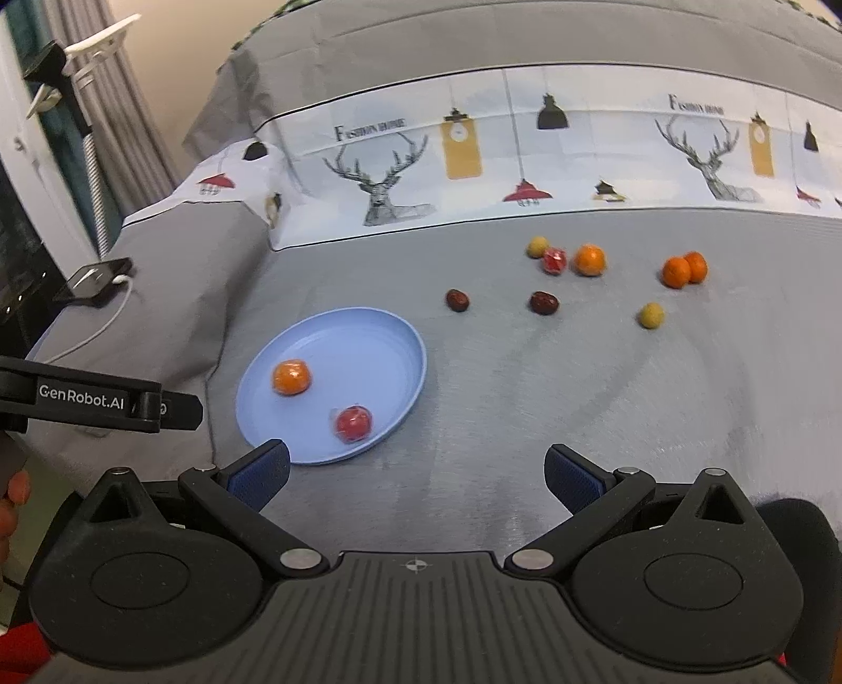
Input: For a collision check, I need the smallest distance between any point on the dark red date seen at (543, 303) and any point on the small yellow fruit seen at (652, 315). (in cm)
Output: 9
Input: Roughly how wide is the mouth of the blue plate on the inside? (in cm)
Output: 18
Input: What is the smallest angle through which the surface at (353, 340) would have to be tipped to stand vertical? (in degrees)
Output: 85
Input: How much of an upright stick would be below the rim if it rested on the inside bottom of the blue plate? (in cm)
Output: 2
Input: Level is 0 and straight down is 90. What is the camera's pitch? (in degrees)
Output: 43
